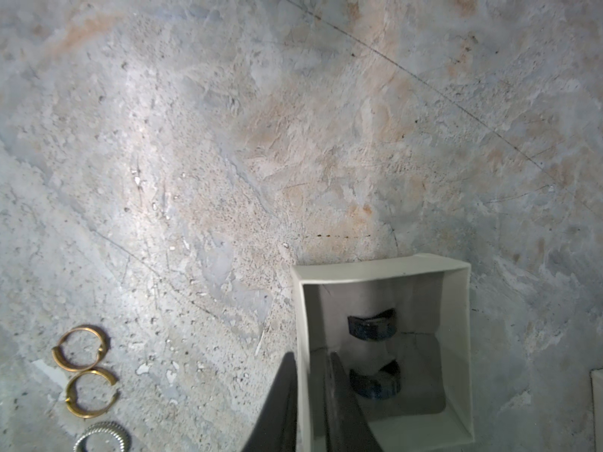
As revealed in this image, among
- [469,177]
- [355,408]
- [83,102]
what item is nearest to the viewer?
[355,408]

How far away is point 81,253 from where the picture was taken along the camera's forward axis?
116 millimetres

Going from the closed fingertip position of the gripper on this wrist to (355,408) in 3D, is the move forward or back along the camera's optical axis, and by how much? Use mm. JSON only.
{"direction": "back", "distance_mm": 27}

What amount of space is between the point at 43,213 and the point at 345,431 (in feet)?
0.473

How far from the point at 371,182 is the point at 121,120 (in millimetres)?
122

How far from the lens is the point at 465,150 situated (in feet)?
0.463

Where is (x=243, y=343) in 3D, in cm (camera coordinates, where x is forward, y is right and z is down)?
(12.8, -2.9, 5.5)

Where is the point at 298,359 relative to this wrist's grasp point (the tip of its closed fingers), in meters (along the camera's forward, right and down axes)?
(0.035, -0.003, 0.014)

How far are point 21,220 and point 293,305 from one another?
126 mm

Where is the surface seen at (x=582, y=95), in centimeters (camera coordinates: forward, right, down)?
(15.1, 17.1, -7.4)

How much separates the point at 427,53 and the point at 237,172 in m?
0.118

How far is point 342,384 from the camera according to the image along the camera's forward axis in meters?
0.077

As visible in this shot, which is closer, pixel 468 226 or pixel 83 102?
pixel 83 102

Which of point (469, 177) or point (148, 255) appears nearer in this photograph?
point (148, 255)

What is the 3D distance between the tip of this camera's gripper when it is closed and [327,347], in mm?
34

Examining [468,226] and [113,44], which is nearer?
[113,44]

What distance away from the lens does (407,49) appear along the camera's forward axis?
0.134 metres

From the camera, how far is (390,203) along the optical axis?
0.446 feet

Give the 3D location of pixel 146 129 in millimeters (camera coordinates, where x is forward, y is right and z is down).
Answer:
(117, -72, -42)

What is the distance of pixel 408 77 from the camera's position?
0.442 feet

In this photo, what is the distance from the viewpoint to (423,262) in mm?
127

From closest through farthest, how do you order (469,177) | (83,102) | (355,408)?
(355,408) → (83,102) → (469,177)

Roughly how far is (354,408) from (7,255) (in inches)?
5.99

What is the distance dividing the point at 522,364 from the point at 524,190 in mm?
98

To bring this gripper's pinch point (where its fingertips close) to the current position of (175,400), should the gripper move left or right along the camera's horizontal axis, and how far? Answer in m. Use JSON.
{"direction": "left", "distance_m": 0.063}

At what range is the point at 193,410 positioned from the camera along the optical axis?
126 millimetres

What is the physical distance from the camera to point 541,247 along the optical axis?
151mm
